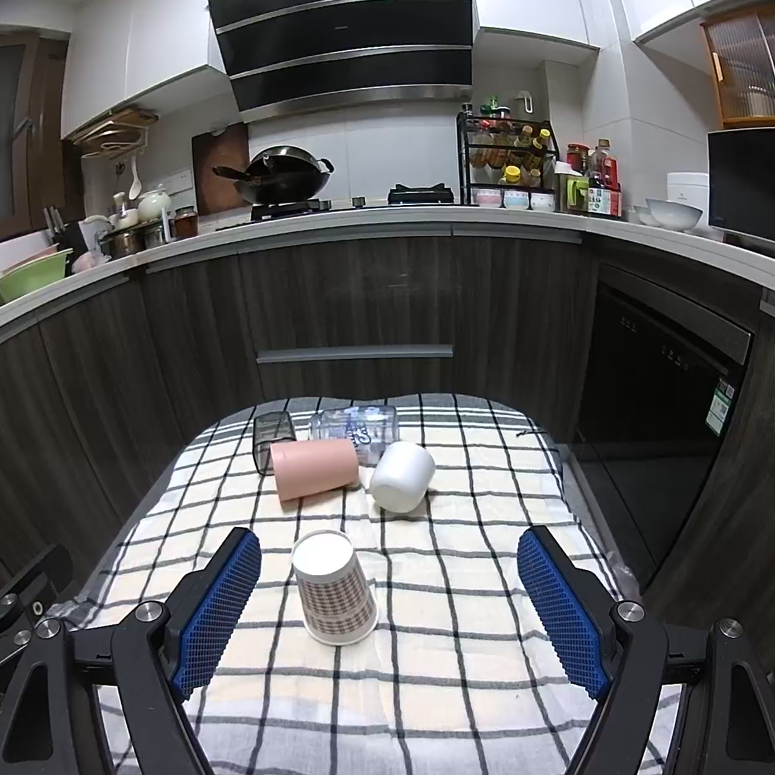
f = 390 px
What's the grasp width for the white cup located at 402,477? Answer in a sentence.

To grasp the white cup located at 402,477, the gripper must open about 6 centimetres.

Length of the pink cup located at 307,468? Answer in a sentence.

The estimated length of the pink cup located at 307,468 is 10 centimetres.

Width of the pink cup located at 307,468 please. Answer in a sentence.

The physical width of the pink cup located at 307,468 comes out to 7 centimetres.

